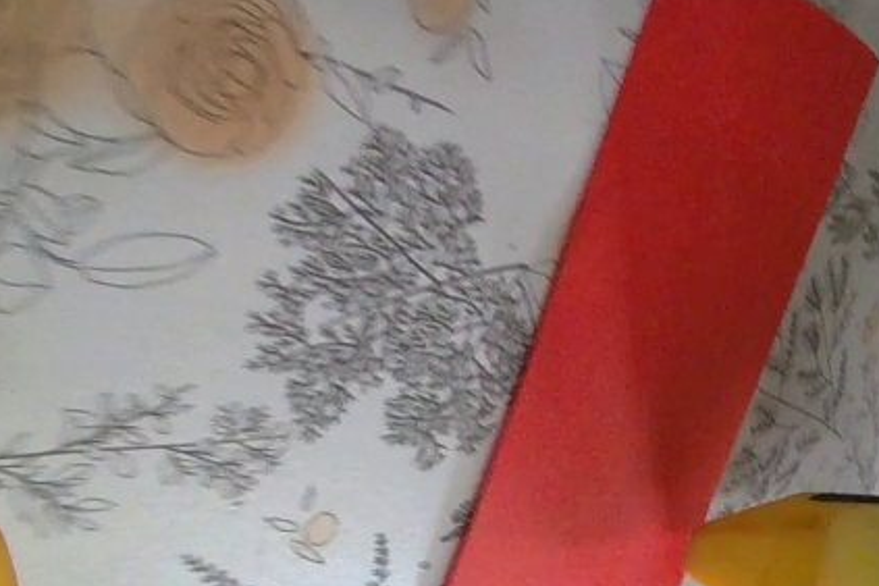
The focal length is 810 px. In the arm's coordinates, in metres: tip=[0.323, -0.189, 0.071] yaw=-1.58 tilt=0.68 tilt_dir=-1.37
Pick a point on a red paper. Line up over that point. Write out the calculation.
Red paper: pixel (747, 84)
Where the gripper would land: (210, 390)
Error right in the image ≈ 0.146 m
Error up in the image ≈ 0.039 m
Image right, in the arm's axes = (cos(yaw), sin(yaw)) = (cos(-1.58), sin(-1.58)) = (-0.009, -1.000)
Image up, in the arm's axes = (-sin(yaw), cos(yaw)) = (1.000, -0.009)
Move = error right · image right + error up · image up = 0.146 · (-0.009, -1.000) + 0.039 · (1.000, -0.009) = (0.038, -0.146) m
New position = tip + move = (0.323, -0.189) + (0.038, -0.146) = (0.361, -0.335) m
Length of the move = √(0.038² + (-0.146)²) = 0.151 m
Lined up already (within 0.02 m)? 0.151 ≥ 0.02, so no
